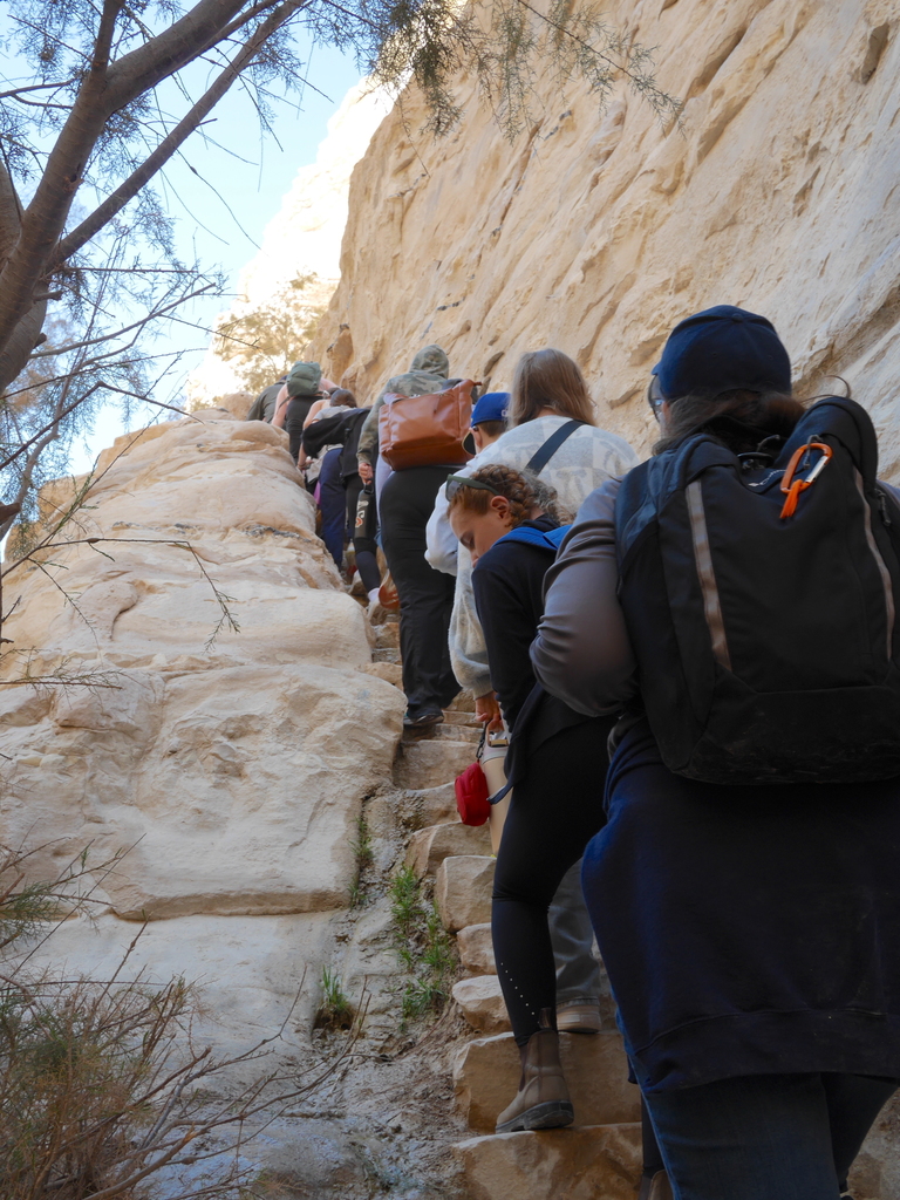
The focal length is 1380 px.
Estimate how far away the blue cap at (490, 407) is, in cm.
472.0
